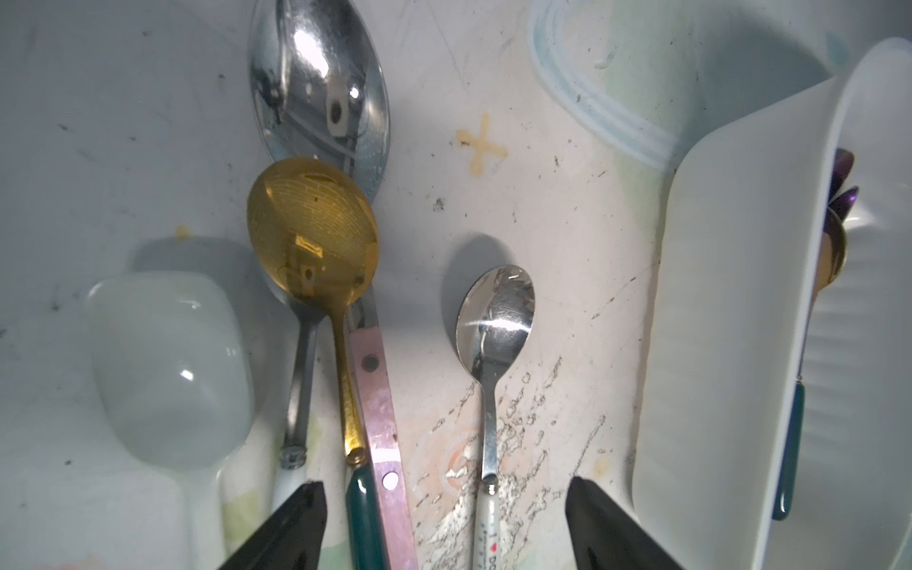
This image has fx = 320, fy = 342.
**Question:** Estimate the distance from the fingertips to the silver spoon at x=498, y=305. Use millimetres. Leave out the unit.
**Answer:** 58

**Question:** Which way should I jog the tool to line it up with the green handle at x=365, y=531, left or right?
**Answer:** left

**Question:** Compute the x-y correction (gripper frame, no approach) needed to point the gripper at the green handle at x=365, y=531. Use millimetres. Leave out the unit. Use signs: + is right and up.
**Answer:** [-30, -37]

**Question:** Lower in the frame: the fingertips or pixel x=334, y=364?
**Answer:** the fingertips

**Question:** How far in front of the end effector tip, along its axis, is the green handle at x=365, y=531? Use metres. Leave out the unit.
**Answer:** 0.008

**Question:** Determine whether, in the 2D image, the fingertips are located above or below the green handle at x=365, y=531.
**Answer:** above

